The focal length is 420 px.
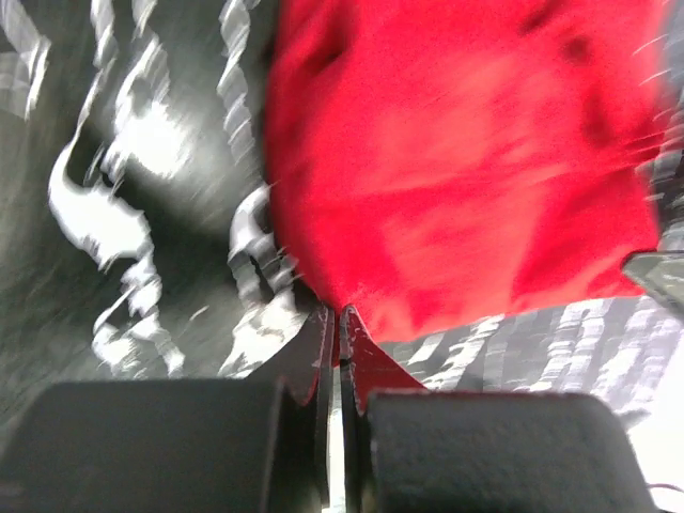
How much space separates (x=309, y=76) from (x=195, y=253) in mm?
69

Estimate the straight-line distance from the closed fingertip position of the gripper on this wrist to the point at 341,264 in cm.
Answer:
1.9

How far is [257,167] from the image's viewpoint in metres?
0.143

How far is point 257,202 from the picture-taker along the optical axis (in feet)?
0.484

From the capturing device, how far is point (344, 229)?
0.154m

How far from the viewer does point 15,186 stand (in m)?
0.107

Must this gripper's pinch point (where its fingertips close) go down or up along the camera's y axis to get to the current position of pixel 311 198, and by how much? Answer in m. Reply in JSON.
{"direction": "up", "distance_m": 0.041}

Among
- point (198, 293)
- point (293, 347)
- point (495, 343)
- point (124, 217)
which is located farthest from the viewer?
point (495, 343)

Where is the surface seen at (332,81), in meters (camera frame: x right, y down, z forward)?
(-0.003, -0.057, 0.132)

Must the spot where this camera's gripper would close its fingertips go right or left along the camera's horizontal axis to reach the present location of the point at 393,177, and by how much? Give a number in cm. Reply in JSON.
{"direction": "right", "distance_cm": 2.1}

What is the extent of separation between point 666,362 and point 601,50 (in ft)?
1.902

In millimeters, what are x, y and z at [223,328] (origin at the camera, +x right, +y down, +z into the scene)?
(-45, 26, 157)

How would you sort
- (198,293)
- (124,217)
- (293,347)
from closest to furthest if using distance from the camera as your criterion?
(293,347)
(124,217)
(198,293)

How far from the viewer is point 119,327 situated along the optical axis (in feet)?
0.439

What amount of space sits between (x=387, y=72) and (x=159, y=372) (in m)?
0.132

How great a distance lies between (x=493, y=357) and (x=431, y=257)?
140 mm

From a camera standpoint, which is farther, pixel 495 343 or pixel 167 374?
pixel 495 343

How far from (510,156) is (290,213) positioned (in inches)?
4.34

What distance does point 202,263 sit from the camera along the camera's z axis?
143 mm

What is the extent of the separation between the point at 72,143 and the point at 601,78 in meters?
0.233

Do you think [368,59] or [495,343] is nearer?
[368,59]

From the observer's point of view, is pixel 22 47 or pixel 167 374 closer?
pixel 22 47

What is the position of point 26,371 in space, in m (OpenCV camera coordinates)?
(-0.094, 0.033, 0.122)

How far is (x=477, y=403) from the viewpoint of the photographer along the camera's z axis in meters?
0.033

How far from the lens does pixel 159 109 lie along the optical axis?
0.393ft

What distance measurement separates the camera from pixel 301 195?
0.142m

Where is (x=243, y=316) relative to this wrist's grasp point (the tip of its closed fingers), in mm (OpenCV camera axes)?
(-37, 2, 10)
